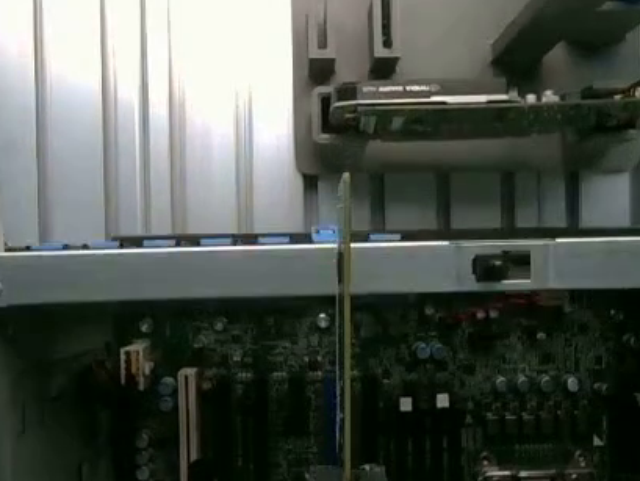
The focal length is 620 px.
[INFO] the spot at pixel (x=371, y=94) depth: 29.8 centimetres.
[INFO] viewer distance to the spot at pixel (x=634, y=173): 38.3 centimetres.
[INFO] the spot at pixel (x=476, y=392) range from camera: 35.2 centimetres.
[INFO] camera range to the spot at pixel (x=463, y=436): 34.9 centimetres.
